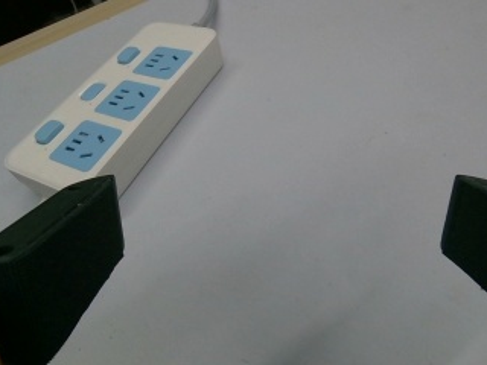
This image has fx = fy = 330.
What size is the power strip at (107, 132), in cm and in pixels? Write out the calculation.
Real span ≈ 16.6 cm
Edges: (41, 195), (215, 32)
Span in pixels = sqrt((215 - 41)^2 + (195 - 32)^2) = 238 px
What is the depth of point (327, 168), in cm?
20.0
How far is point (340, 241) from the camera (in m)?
0.17
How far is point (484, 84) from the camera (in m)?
0.22
